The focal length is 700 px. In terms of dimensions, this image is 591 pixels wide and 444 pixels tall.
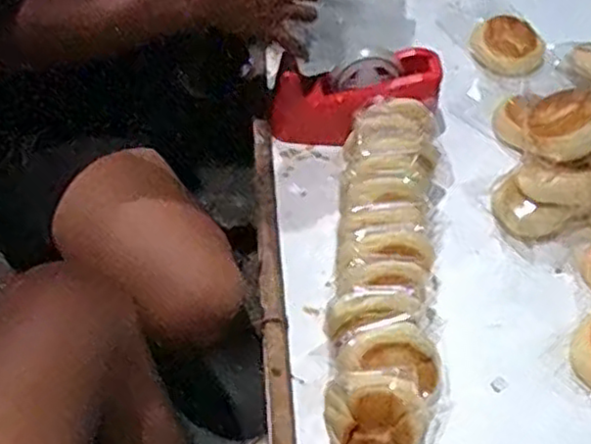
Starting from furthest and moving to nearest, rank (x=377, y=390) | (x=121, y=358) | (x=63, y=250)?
(x=63, y=250) > (x=377, y=390) > (x=121, y=358)

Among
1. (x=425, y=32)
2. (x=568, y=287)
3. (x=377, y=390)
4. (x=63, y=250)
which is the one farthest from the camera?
(x=425, y=32)

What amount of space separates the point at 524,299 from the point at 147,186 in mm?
429

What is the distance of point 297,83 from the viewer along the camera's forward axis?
0.838 metres

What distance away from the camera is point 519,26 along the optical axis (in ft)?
3.244

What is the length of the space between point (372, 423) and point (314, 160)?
36.5cm

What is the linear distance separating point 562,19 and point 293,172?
0.512 m

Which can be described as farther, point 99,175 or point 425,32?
point 425,32

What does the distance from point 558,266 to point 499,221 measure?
84 millimetres

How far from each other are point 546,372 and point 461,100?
0.404 metres

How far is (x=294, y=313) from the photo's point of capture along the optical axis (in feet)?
2.415

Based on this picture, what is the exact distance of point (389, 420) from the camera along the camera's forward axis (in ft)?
2.003

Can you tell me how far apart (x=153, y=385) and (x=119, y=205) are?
8.69 inches

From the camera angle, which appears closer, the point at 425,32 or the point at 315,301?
the point at 315,301

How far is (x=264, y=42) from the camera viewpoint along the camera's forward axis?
0.960 m

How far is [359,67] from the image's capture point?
83.6 cm

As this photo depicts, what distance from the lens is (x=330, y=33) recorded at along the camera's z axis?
104.2 centimetres

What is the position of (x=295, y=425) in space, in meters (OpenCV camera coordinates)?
(0.000, 0.193, 0.653)

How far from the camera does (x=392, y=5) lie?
105.7 cm

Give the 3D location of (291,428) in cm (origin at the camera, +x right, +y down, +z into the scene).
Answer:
(-0.4, 19.5, 65.1)

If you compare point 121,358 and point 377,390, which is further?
point 377,390

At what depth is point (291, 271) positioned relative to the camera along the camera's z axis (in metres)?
0.767

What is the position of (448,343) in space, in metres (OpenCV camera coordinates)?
(0.163, 0.129, 0.732)
